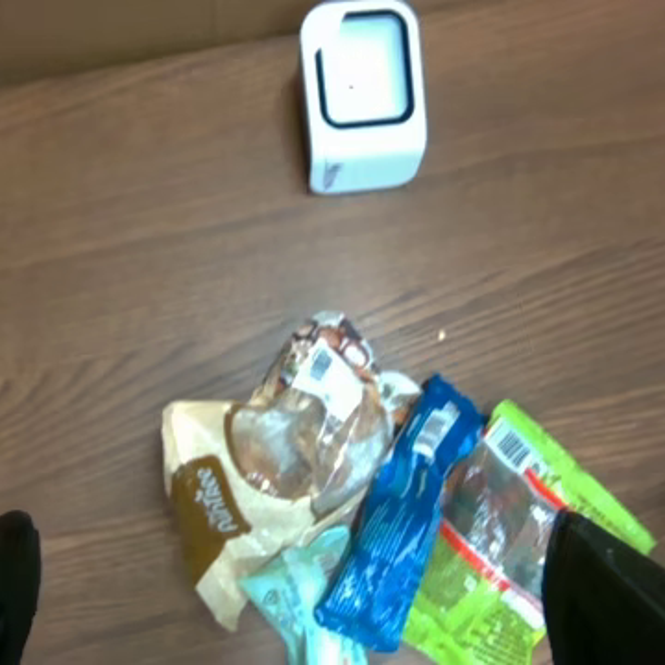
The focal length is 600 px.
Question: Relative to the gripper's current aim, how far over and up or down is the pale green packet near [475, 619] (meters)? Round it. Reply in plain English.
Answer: Move 0.13 m to the right and 0.29 m down to align with the pale green packet near [475, 619].

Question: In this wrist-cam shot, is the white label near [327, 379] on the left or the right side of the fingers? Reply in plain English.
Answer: That's right.

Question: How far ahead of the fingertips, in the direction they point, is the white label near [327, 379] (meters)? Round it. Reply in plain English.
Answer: 0.29 m along the approach axis.

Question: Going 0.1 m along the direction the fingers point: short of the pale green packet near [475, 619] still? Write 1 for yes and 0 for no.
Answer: 1

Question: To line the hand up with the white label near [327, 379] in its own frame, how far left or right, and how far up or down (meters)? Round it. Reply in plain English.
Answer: The alignment correction needed for the white label near [327, 379] in gripper coordinates is 0.03 m to the right and 0.14 m down.

